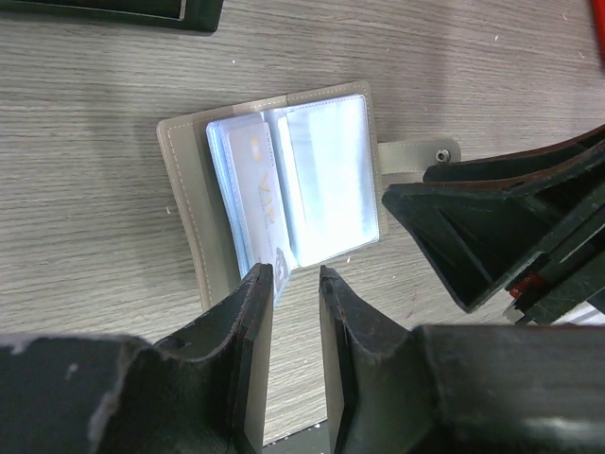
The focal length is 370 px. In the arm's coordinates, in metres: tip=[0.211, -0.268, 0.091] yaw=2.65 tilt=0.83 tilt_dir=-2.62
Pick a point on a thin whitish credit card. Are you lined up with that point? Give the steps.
Thin whitish credit card: at (250, 146)
Where the gripper would land, going straight down: (251, 249)
Offset right in the image: about 0.002 m
Offset up in the image: about 0.051 m
Image right, in the arm's axes = (cos(yaw), sin(yaw)) = (cos(2.65), sin(2.65)) = (-0.882, 0.472)
Image up, in the arm's axes = (-sin(yaw), cos(yaw)) = (-0.472, -0.882)
Move = offset right * image right + offset up * image up = 0.002 * (-0.882, 0.472) + 0.051 * (-0.472, -0.882) = (-0.026, -0.044) m
Goal = tip + move = (0.211, -0.268) + (-0.026, -0.044) = (0.185, -0.312) m
Distance to move = sqrt((-0.026)^2 + (-0.044)^2) = 0.051 m
Lined up (within 0.02 m)? 0.051 >= 0.02, so no
